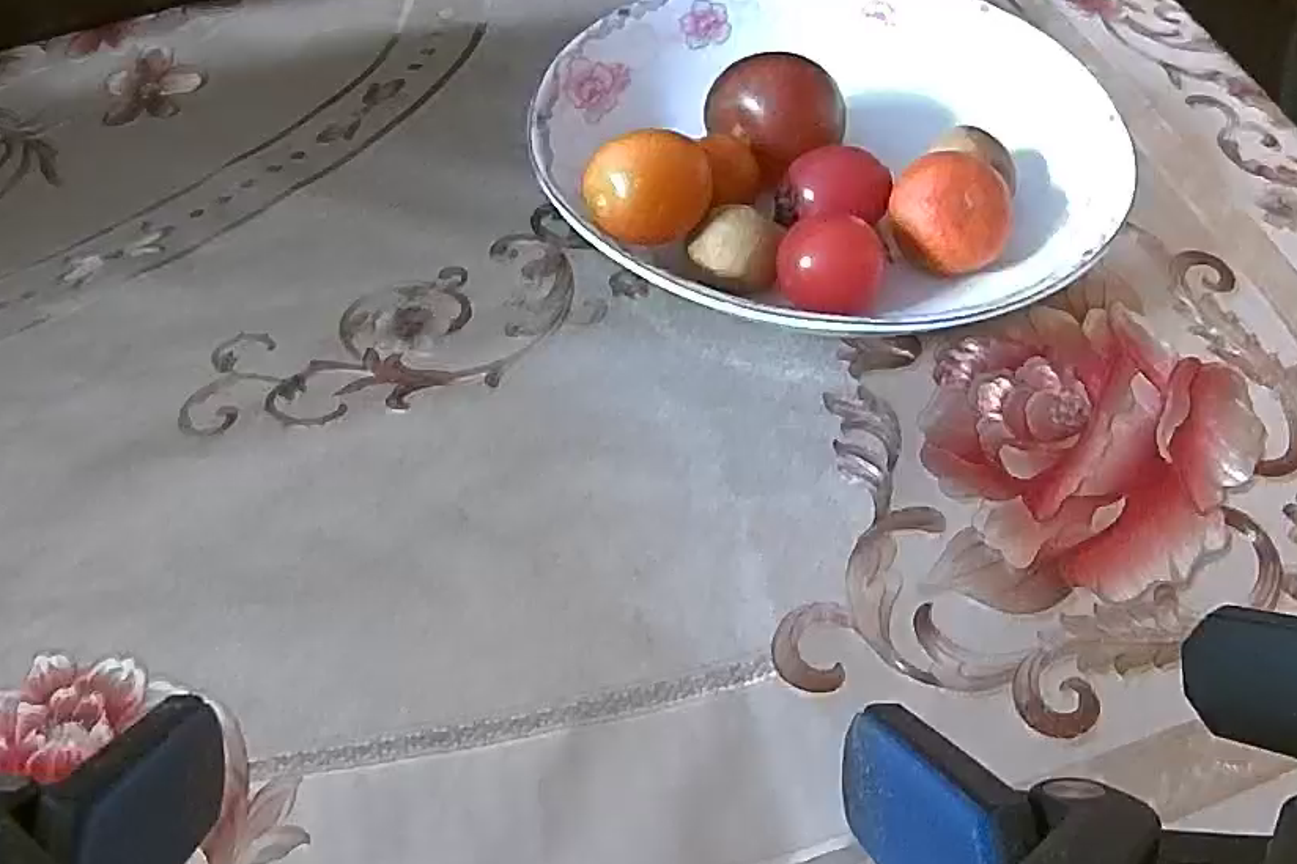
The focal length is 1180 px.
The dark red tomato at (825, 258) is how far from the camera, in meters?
0.297 m
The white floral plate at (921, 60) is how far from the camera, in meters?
0.377 m
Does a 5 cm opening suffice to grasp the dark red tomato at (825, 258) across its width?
Yes
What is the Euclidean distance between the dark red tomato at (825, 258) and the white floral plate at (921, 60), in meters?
0.131 m
